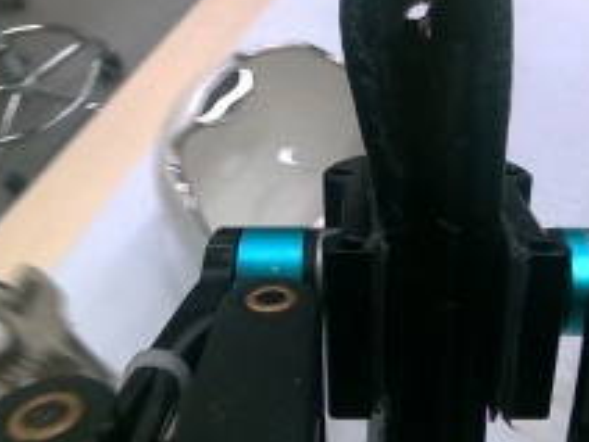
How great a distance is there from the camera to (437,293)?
8.3cm

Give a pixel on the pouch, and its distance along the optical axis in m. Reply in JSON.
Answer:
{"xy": [426, 129], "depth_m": 0.078}

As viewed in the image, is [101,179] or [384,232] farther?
[101,179]

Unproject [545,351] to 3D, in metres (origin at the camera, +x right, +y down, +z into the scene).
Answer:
(0.034, 0.018, 0.079)

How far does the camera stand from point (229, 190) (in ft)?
1.015

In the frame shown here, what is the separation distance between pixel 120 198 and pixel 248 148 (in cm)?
13.6

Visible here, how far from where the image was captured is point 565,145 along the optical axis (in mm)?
386

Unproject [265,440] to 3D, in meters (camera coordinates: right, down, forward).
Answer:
(-0.002, 0.019, 0.054)

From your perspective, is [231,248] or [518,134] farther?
[518,134]

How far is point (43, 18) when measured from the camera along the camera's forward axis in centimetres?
154.3

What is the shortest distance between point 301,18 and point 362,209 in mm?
430

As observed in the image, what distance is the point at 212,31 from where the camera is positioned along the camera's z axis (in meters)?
0.510

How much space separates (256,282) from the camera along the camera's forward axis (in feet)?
0.261

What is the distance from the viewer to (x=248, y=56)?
30.4cm

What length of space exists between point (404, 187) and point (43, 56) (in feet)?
4.889

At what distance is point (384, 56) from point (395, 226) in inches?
0.91

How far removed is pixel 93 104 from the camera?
4.376 ft

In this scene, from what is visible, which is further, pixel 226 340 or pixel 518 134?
pixel 518 134
